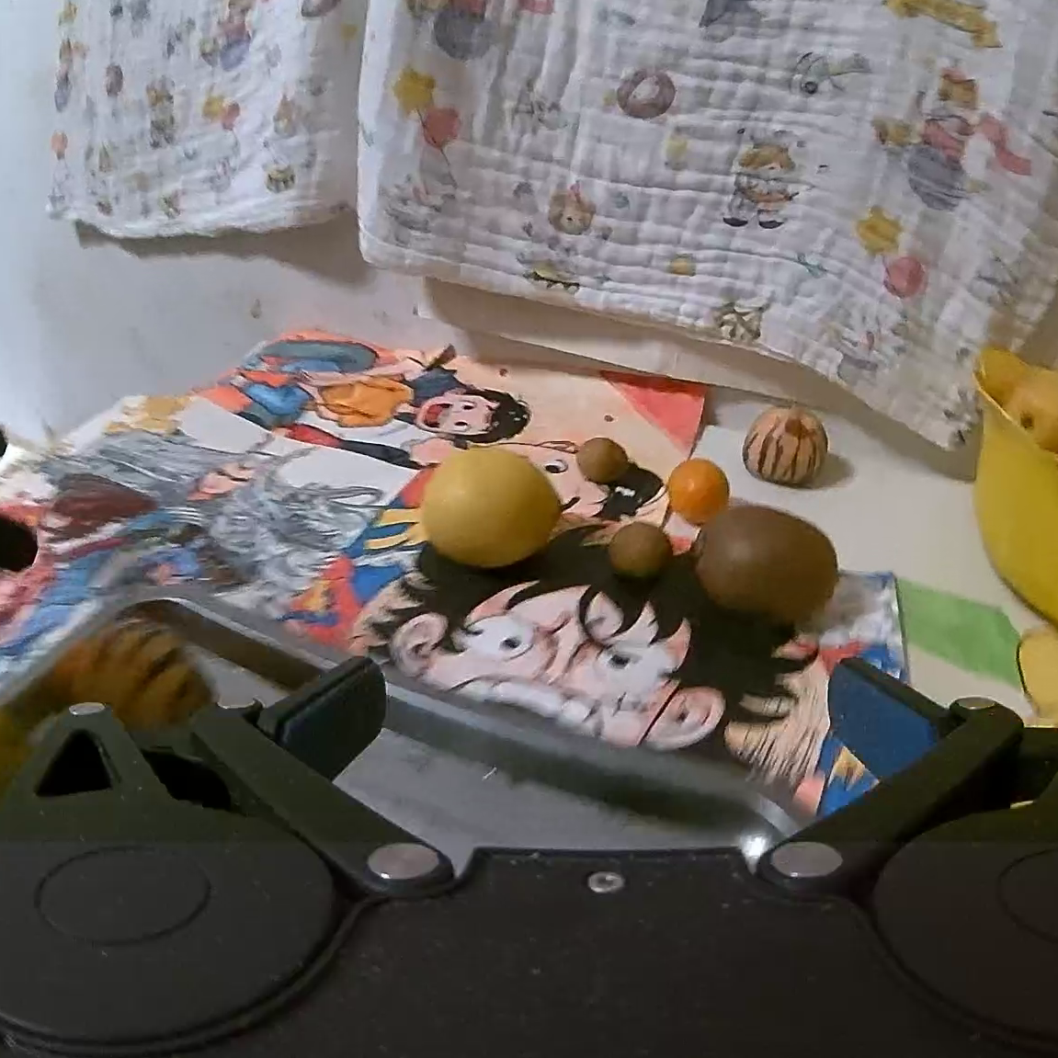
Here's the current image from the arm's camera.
Q1. Tap the striped fruit at column 138, row 665 on its side farthest from the yellow round fruit at column 490, row 507. Does it scoot right or left as the camera sees it?
A1. right

Q2. Poking the large brown fruit at column 767, row 565 so it drifts toward the yellow round fruit at column 490, row 507: right or left side, as the camera sees it?
A2. right

Q3. If someone who confuses left with right were asked to point at the object on the right here, which would they point at, the large brown fruit at column 767, row 565 or the striped fruit at column 138, row 665?
A3. the striped fruit

Q4. If this were one lens of a stereo pair, which would show the larger disparity between left and right images: the yellow round fruit at column 490, row 507 or the striped fruit at column 138, row 665?
A4. the striped fruit

Q5. Which would a tape measure from the camera show a smaller reading for, the striped fruit at column 138, row 665 or the large brown fruit at column 767, row 565?
A5. the striped fruit

